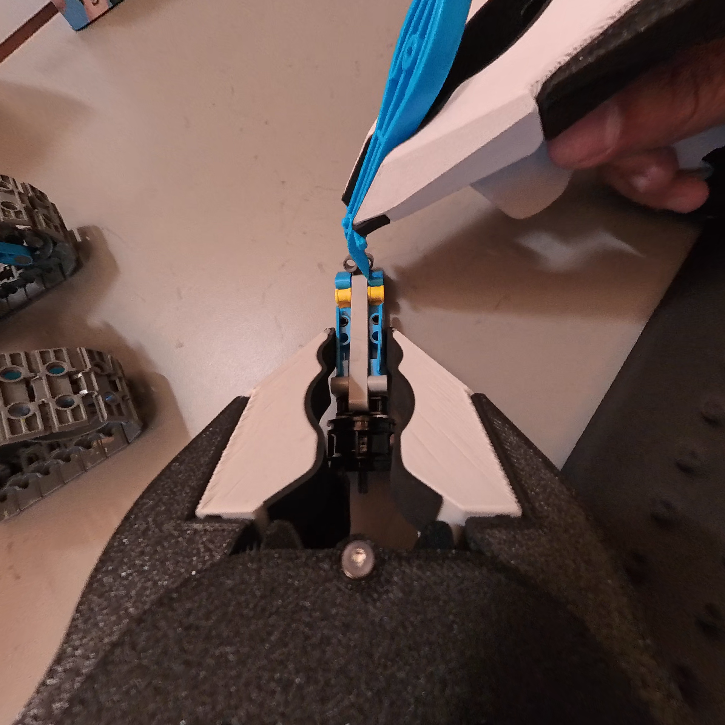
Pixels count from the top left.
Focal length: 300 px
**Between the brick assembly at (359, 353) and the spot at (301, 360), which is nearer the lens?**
The spot at (301, 360) is nearer.

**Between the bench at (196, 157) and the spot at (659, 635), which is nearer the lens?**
The spot at (659, 635) is nearer.

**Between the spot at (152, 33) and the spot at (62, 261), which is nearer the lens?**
The spot at (62, 261) is nearer.

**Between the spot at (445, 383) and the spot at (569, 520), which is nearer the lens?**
The spot at (569, 520) is nearer.

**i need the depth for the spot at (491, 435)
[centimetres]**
It's 8.0 centimetres away.

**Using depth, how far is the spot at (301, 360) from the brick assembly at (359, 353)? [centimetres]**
~3.0 centimetres

